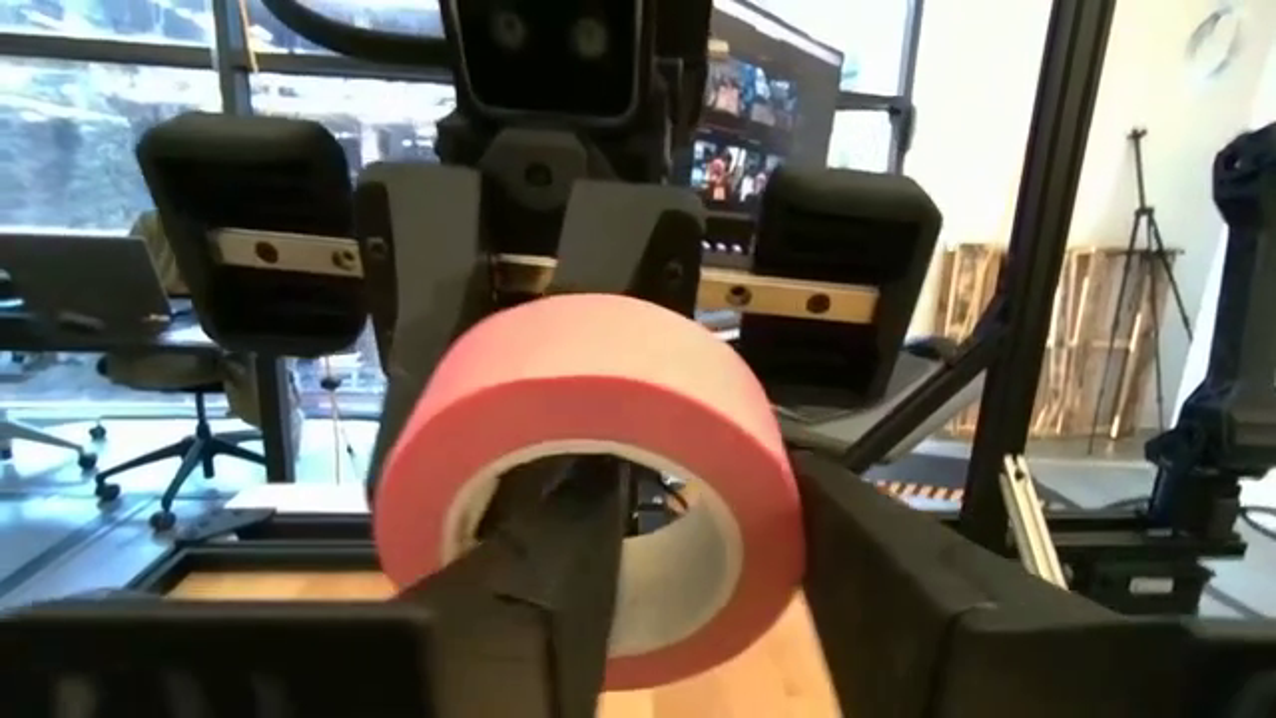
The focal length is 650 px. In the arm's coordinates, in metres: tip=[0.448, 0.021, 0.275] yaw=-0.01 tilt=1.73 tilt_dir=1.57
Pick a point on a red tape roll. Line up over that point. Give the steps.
Red tape roll: pixel (587, 371)
Where the gripper would land: (701, 514)
Offset right in the image: about -0.018 m
Offset up in the image: about -0.023 m, after correcting for the viewing angle (in raw pixels, the point is above the landing spot)
Image right, in the arm's axes = (cos(yaw), sin(yaw)) = (cos(-0.01), sin(-0.01)) = (1.000, -0.010)
Image up, in the arm's axes = (-sin(yaw), cos(yaw)) = (0.010, 1.000)
Move = offset right * image right + offset up * image up = -0.018 * (1.000, -0.010) + (-0.023) * (0.010, 1.000) = (-0.018, -0.023) m
New position = tip + move = (0.448, 0.021) + (-0.018, -0.023) = (0.430, -0.002) m
Distance to move = sqrt((-0.018)^2 + (-0.023)^2) = 0.029 m
Already lined up (within 0.02 m)? 0.029 >= 0.02, so no
